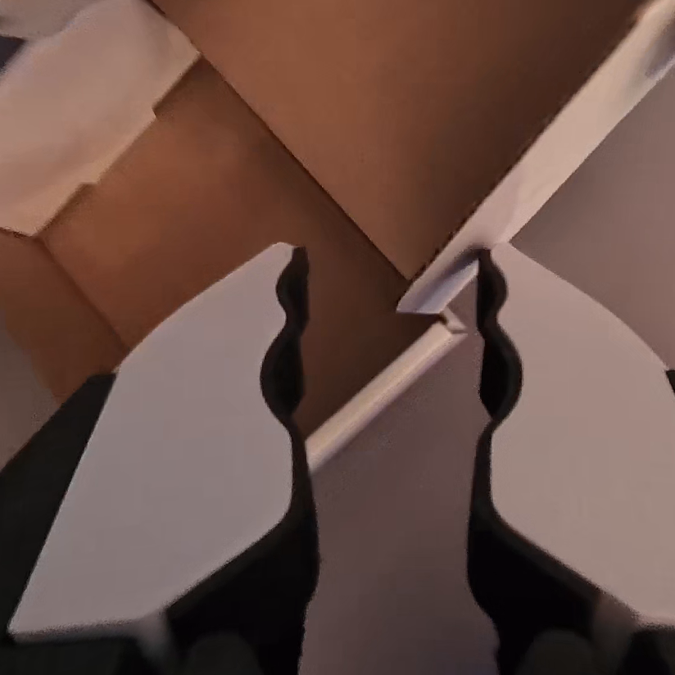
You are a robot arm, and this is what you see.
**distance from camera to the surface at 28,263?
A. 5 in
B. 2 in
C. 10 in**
C

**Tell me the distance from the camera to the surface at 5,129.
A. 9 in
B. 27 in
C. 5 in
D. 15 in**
A

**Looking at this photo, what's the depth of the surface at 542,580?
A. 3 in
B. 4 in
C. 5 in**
A

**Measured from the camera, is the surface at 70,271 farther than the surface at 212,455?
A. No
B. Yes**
B

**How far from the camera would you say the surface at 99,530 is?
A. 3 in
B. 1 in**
A

